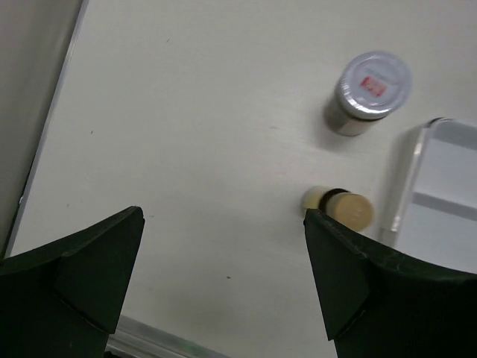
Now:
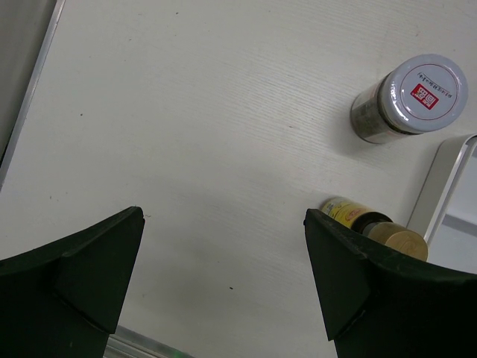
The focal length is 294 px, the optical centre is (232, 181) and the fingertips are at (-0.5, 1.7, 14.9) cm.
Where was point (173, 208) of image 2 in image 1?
[172, 209]
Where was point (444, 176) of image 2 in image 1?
[409, 158]
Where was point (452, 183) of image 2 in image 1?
[417, 165]
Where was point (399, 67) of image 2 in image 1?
[348, 65]
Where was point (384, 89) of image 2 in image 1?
[339, 86]
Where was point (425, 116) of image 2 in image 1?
[375, 103]
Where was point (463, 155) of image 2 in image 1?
[424, 138]
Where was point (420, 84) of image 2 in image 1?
[367, 77]
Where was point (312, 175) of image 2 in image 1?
[294, 169]
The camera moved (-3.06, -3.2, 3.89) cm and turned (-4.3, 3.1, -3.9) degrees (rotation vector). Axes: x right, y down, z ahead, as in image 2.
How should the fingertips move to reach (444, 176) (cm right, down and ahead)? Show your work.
Same point in image 1: (409, 158)
Lens distortion: small
Corrected for the turn = (409, 158) rotated by (4.3, -3.1, 3.9) degrees = (391, 148)
Disparity in x = 391 − 444 = -53 px
Pixels from centre = 391 − 232 = 159 px
Depth = (focal length × move right − pixels from centre × move ahead) ÷ disparity = (294 × (-3.06) − 159 × 3.89) ÷ (-53) = (-899.64 − 618.51) ÷ (-53) = -1518.15 ÷ (-53) = 28.6 cm
Right of the camera ≈ 20.9 cm
Down from the camera ≈ -0.5 cm
Offset = (right, down, depth) − fingertips = (20.9, -0.5, 28.6) − (-0.5, 1.7, 14.9) = (21.4, -2.2, 13.7) cm
Would closing now pinch that exact spot? no
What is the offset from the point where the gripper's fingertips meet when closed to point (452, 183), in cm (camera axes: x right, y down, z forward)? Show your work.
Same point in image 1: (417, 165)
Lens distortion: small
Corrected for the turn = (417, 165) rotated by (4.3, -3.1, 3.9) degrees = (398, 155)
Disparity in x = 398 − 452 = -54 px
Pixels from centre = 398 − 232 = 166 px
Depth = (focal length × move right − pixels from centre × move ahead) ÷ disparity = (294 × (-3.06) − 166 × 3.89) ÷ (-54) = (-899.64 − 645.74) ÷ (-54) = -1545.38 ÷ (-54) = 28.6 cm
Right of the camera ≈ 21.7 cm
Down from the camera ≈ 0.2 cm
Offset = (right, down, depth) − fingertips = (21.7, 0.2, 28.6) − (-0.5, 1.7, 14.9) = (22.2, -1.5, 13.7) cm
Would closing now pinch that exact spot? no
